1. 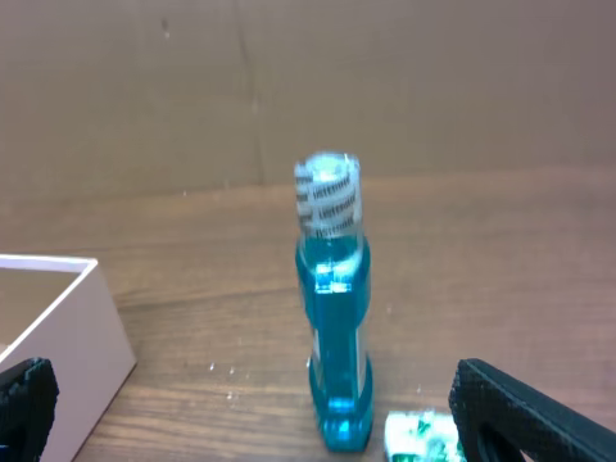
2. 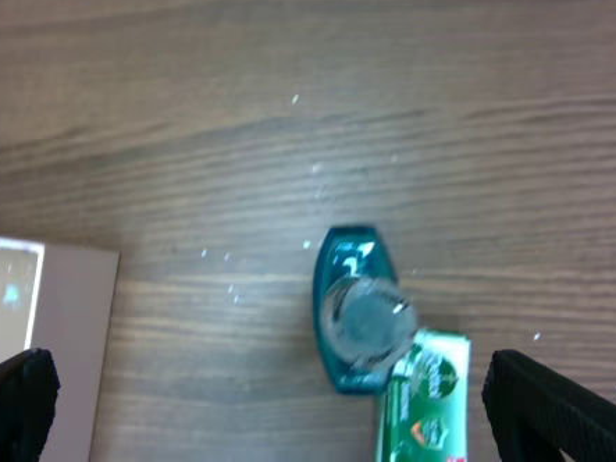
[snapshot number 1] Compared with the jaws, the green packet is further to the right in the image.
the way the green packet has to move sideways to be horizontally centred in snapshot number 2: left.
